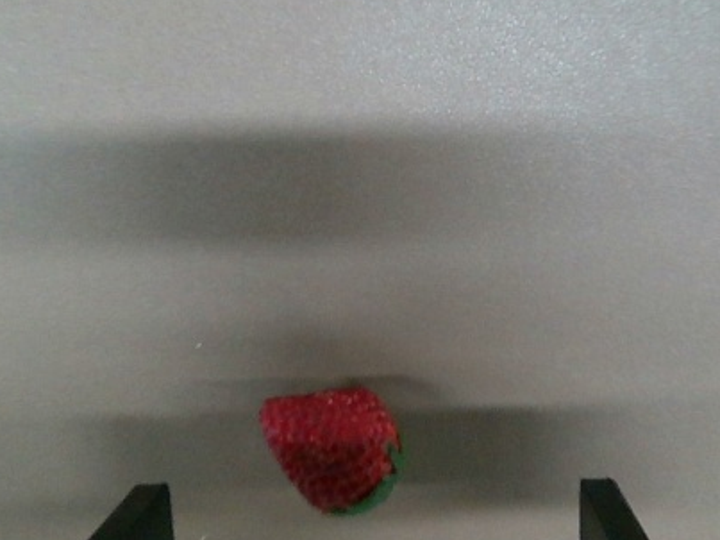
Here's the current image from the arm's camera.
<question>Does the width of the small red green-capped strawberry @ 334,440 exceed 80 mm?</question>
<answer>No</answer>
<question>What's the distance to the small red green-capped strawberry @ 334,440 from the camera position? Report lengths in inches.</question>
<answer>7</answer>
